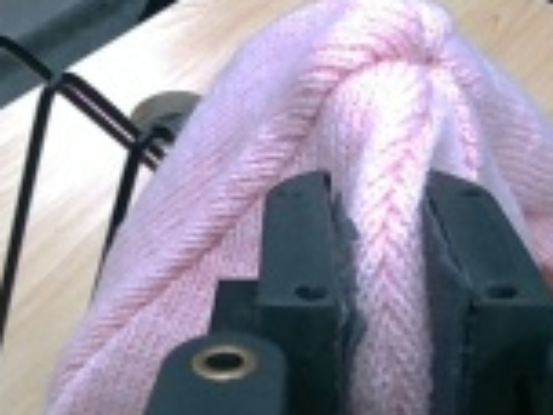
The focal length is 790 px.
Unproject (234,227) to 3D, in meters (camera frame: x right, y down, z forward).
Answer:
(-0.007, 0.003, 0.128)

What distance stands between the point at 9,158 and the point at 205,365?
0.389 meters

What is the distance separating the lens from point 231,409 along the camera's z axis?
0.209 ft

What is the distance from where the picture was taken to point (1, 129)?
0.449 metres

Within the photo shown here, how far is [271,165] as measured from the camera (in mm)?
123

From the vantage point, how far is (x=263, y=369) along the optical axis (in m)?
0.069

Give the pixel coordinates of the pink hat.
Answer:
[376,176]

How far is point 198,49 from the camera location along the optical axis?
1.647 ft

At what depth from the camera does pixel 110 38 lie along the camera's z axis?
153.9cm

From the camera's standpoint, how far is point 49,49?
1512mm

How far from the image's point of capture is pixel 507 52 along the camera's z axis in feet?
1.617

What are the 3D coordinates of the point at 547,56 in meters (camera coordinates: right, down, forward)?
(0.171, -0.095, 0.491)
